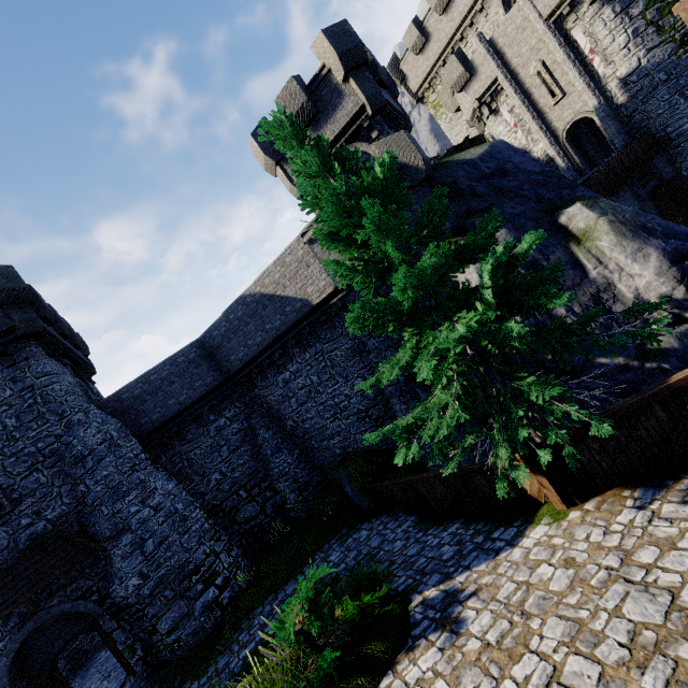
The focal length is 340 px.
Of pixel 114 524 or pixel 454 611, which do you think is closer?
pixel 454 611

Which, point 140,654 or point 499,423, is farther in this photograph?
point 140,654

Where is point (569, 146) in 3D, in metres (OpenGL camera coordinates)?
(14.20, 12.44, -21.69)

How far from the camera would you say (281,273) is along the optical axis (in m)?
14.4

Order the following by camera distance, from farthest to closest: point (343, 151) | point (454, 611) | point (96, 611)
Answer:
1. point (96, 611)
2. point (343, 151)
3. point (454, 611)

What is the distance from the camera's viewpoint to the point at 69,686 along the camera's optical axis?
1330cm

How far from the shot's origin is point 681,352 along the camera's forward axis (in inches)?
349

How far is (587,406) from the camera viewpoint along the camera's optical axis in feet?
33.0

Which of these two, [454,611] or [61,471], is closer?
[454,611]

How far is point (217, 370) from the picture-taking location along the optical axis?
1783cm

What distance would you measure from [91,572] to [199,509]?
4.19 meters

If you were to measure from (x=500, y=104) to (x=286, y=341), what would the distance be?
22.1 m

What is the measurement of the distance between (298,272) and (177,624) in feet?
47.5

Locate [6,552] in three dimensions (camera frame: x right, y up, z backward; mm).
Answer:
(-12392, -7648, -12648)

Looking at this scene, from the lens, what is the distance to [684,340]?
8953mm

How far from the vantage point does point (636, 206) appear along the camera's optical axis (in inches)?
617

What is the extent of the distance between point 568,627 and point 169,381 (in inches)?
692

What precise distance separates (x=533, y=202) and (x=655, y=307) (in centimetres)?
743

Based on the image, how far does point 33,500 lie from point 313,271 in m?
14.0

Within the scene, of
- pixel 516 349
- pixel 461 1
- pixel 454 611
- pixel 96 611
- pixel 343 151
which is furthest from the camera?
pixel 461 1

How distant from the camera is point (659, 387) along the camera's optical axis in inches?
219

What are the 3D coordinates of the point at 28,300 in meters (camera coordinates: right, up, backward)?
(-13.54, 1.87, -14.77)

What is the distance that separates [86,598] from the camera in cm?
1318
